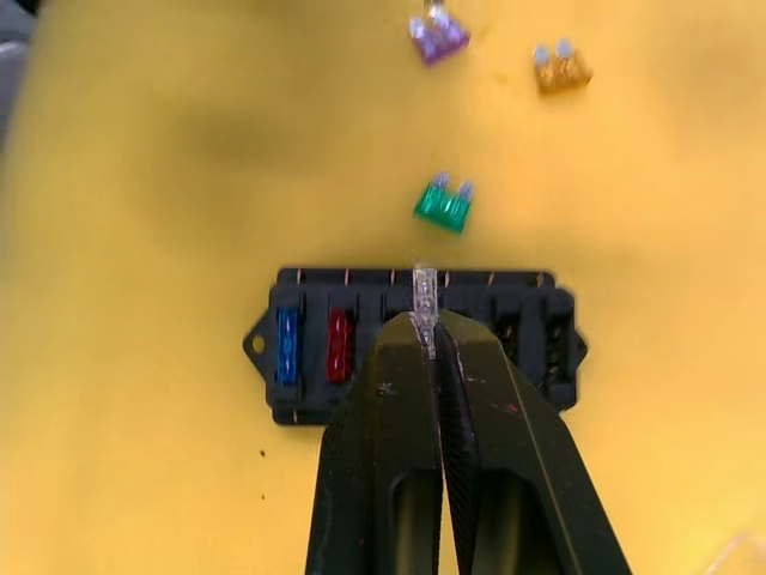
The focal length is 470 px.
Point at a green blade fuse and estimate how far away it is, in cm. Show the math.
Position in the image: (443, 206)
Edge pixels: (423, 192), (470, 210)
Apparent span = sqrt((470 - 423)**2 + (210 - 192)**2) = 50 px
Real span ~ 1.7 cm
Depth = focal length * real span / apparent span = 470 * 1.7 / 50 = 16.0 cm
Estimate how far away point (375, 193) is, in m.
0.165
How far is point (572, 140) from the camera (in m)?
0.174
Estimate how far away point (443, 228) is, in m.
0.165
